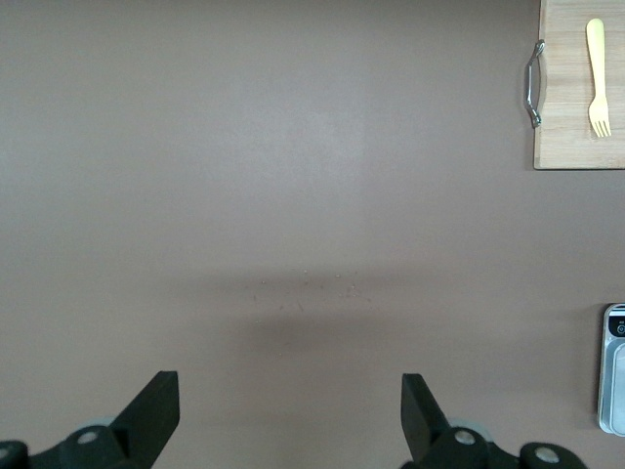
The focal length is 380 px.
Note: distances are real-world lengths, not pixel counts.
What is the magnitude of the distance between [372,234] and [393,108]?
181mm

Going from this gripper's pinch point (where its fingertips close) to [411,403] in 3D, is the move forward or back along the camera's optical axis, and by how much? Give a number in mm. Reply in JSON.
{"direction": "back", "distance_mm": 31}

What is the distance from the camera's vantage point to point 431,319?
575 millimetres

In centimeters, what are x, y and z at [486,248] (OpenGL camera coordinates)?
(25.6, -1.5, -56.3)

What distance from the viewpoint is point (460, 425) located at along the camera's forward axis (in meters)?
0.59

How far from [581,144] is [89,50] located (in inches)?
27.99

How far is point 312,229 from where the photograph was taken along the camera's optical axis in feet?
1.83

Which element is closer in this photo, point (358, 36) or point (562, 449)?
point (562, 449)

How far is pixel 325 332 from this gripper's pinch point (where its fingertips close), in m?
0.42

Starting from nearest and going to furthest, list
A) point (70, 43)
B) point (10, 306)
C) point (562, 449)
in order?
1. point (562, 449)
2. point (70, 43)
3. point (10, 306)

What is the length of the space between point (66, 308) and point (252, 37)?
0.48m

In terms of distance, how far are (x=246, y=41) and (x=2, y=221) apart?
1.456 ft

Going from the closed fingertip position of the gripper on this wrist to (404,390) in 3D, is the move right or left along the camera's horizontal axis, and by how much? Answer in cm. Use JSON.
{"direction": "right", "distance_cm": 4.7}

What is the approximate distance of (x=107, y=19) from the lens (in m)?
0.52

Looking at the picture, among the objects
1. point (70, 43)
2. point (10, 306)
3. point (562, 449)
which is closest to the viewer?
point (562, 449)

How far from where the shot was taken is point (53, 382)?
0.58m

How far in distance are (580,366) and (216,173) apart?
630 mm

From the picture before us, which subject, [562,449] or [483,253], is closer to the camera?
[562,449]

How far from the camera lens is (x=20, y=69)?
0.53m

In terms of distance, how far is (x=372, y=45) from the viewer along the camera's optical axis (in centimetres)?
52.8

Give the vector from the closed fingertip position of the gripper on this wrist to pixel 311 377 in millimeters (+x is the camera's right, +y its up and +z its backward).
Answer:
(3, -152, -420)

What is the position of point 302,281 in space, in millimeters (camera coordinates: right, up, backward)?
(-20, -64, -567)

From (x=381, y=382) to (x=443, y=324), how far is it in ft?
0.43

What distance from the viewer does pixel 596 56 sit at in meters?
0.52

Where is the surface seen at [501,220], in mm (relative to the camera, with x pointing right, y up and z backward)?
(275, 27, -558)

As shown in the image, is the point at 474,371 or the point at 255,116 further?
the point at 474,371

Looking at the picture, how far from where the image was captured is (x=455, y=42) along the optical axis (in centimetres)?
52.9
